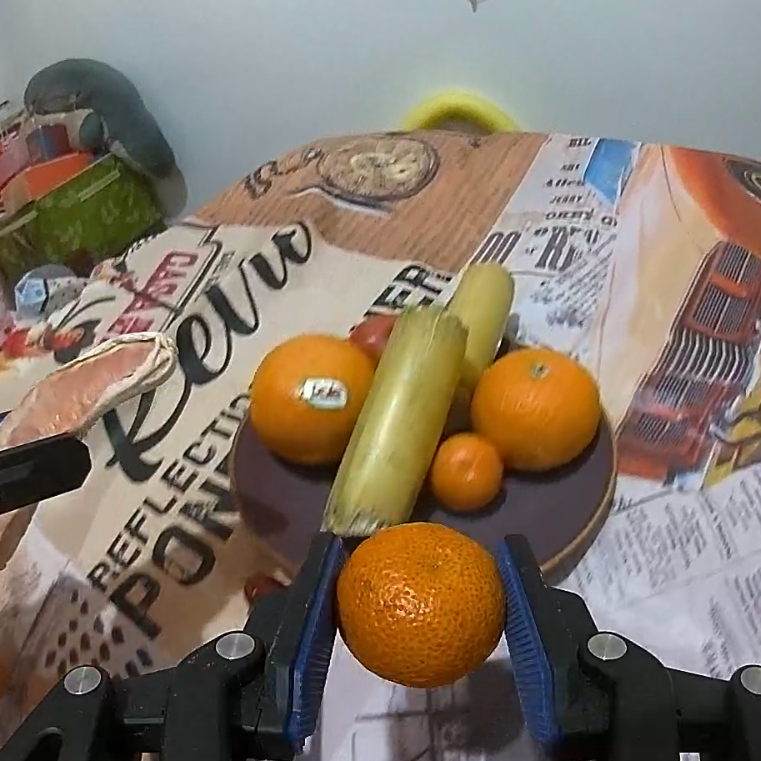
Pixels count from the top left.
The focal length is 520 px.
Relative to the camera, the tangerine at (418,588) sits at a depth of 0.098 m.
Side to side, the width of the tangerine at (418,588) is about 0.034 m.
The 3D distance between the brown plate at (562,506) and the tangerine at (418,588) comes to 0.143 m.
